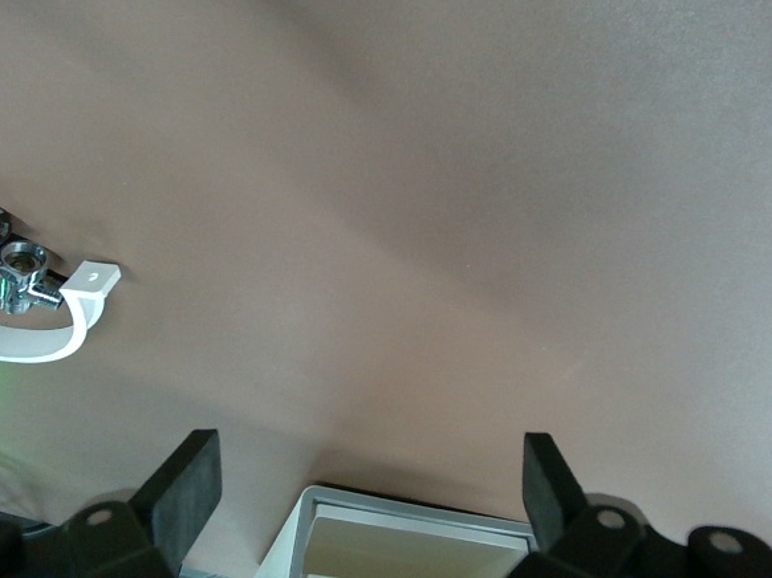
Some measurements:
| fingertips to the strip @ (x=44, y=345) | 31.3 cm |
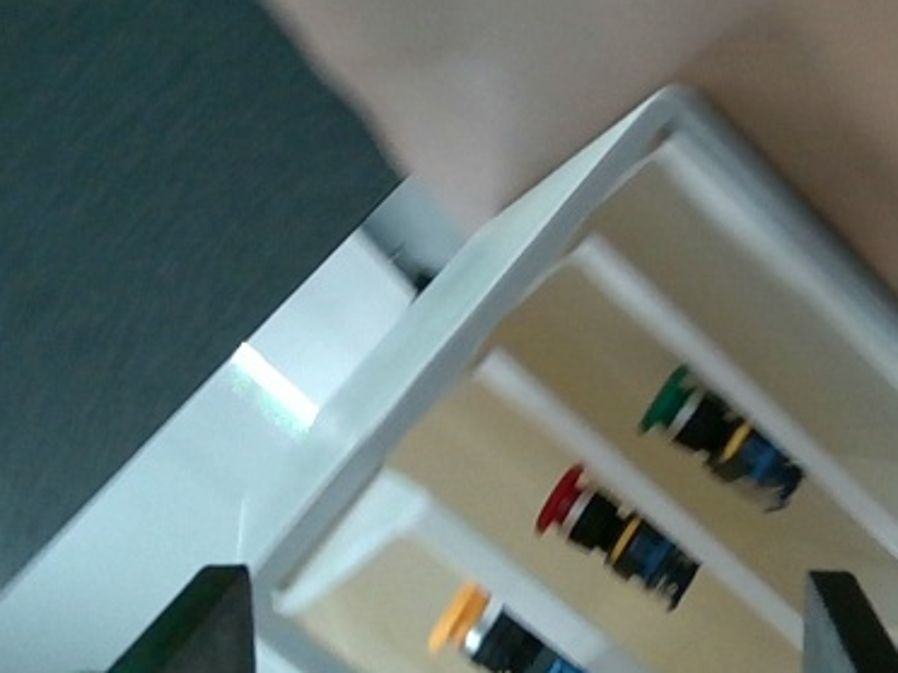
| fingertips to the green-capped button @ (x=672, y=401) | 28.4 cm |
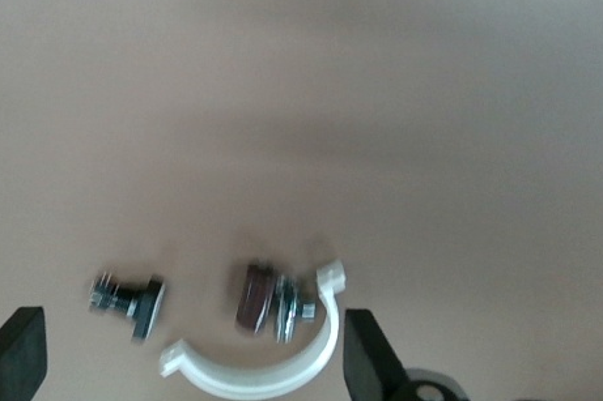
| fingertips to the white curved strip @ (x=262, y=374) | 39.4 cm |
